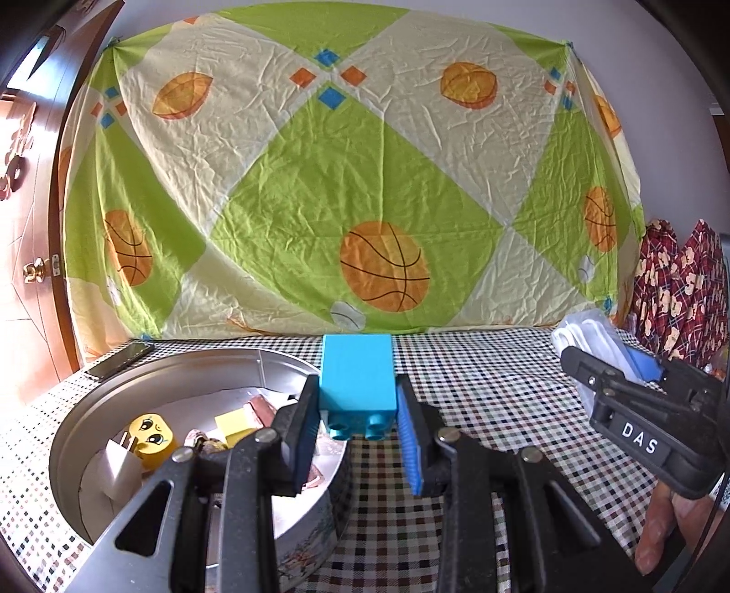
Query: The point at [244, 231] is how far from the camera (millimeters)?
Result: approx. 431 millimeters
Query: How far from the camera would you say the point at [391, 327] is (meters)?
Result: approx. 0.511 meters
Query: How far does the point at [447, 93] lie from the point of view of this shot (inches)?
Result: approx. 14.9 inches
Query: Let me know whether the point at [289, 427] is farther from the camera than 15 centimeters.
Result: no
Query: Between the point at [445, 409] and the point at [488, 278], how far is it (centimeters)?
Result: approx. 29.7 centimeters
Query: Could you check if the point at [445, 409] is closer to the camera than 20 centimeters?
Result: no
